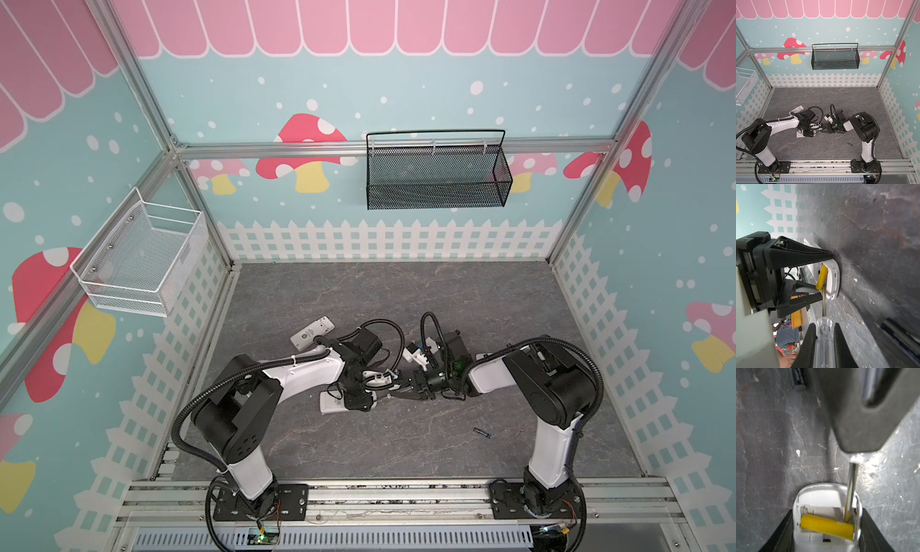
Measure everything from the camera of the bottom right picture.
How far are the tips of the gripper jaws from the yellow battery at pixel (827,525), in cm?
Roughly 1.3 cm.
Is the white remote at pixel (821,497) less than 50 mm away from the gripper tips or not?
Yes.
